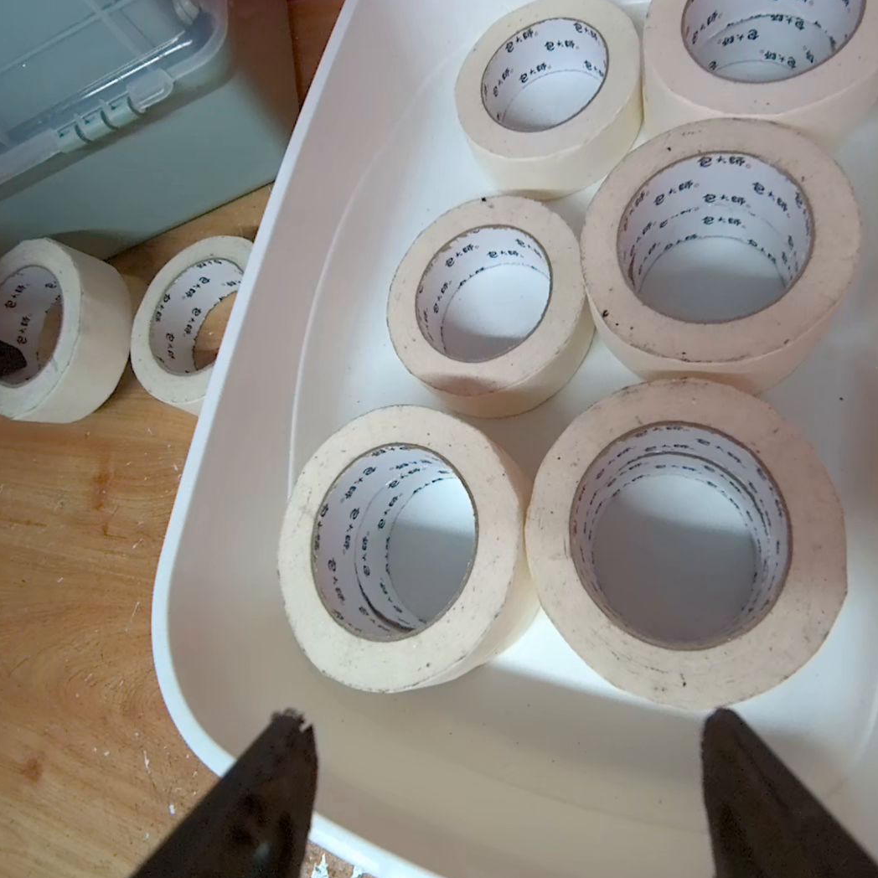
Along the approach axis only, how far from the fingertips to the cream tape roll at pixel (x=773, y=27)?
322 millimetres
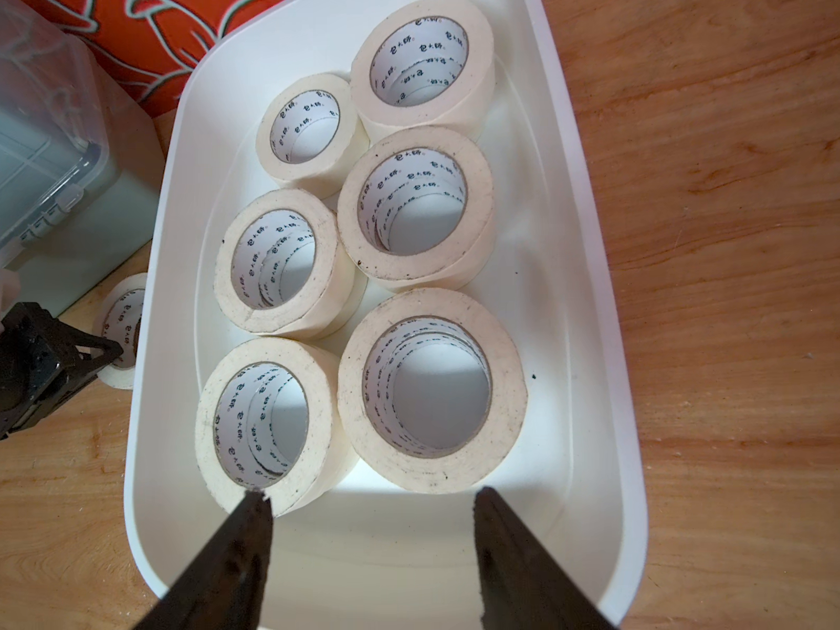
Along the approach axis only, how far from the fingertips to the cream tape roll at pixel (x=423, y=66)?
335 millimetres
